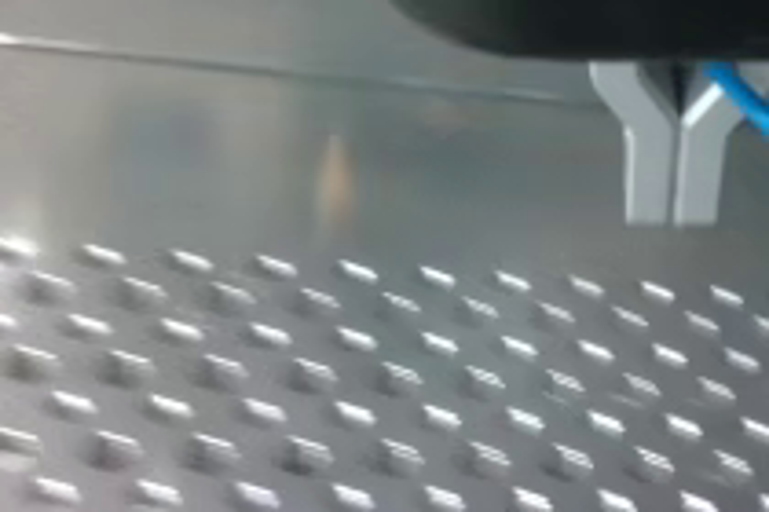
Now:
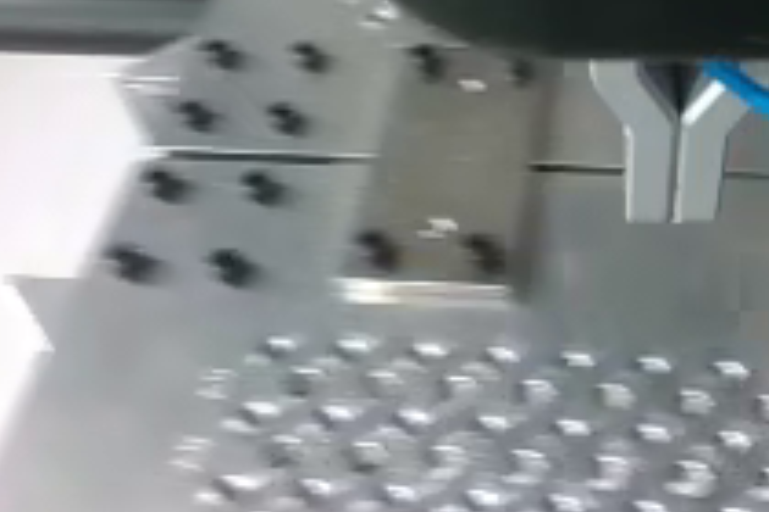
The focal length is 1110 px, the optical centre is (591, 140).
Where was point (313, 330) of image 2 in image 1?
out of view
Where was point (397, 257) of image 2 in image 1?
out of view
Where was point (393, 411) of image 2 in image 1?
out of view
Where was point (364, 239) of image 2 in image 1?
out of view
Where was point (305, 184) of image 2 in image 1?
out of view
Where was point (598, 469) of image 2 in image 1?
out of view
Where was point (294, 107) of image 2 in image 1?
out of view
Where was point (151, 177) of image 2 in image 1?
out of view
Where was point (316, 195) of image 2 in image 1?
out of view
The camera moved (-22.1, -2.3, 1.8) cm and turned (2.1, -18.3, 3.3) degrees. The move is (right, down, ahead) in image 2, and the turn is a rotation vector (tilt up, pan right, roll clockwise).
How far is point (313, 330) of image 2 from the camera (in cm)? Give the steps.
In image 1: out of view, so can't triangulate
Depth ≈ 30.3 cm
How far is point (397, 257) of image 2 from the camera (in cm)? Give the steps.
In image 1: out of view, so can't triangulate
Depth ≈ 31.5 cm
